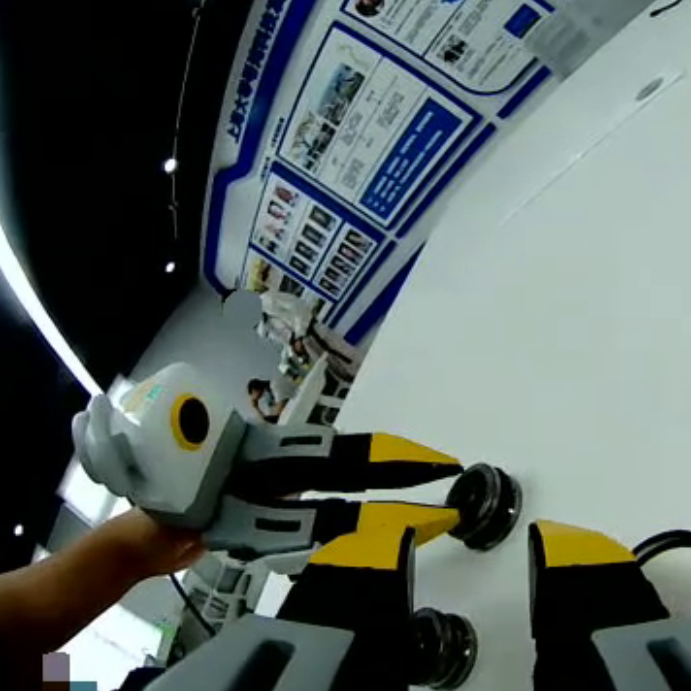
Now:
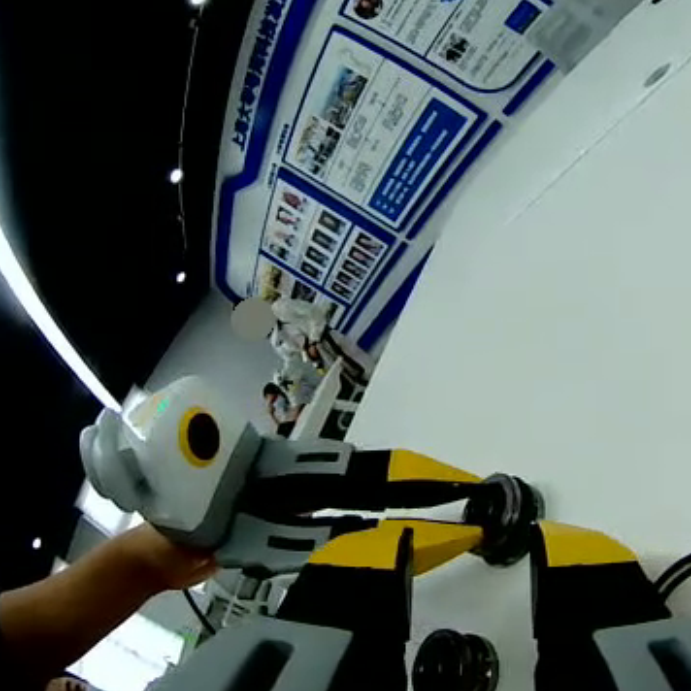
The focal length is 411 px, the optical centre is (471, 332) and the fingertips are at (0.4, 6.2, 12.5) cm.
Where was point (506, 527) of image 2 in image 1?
[485, 513]
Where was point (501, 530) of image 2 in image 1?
[481, 516]
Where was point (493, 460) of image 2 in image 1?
[476, 448]
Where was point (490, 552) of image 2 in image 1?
[469, 535]
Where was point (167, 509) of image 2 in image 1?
[157, 493]
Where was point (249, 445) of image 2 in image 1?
[235, 430]
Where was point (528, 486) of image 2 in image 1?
[508, 476]
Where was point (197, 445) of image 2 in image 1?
[187, 429]
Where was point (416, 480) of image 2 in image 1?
[396, 461]
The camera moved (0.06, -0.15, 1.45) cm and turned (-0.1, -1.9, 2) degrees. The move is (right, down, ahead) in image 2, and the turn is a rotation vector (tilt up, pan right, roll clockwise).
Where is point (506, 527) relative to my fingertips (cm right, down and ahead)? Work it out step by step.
In image 1: (485, 513)
Lens distortion: too large to triangulate
Depth by eye ≈ 16.2 cm
Right of the camera ≈ 1.5 cm
Down from the camera ≈ 8.4 cm
From the fingertips = (right, down, depth) - fingertips = (1.5, 8.4, 16.2) - (0.4, 6.2, 12.5) = (1.1, 2.2, 3.7) cm
Would closing now pinch that exact spot? no
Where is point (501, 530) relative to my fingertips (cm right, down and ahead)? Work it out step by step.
In image 1: (481, 516)
Lens distortion: too large to triangulate
Depth by eye ≈ 16.2 cm
Right of the camera ≈ 1.3 cm
Down from the camera ≈ 8.5 cm
From the fingertips = (right, down, depth) - fingertips = (1.3, 8.5, 16.2) - (0.4, 6.2, 12.5) = (0.9, 2.3, 3.7) cm
Would closing now pinch that exact spot? no
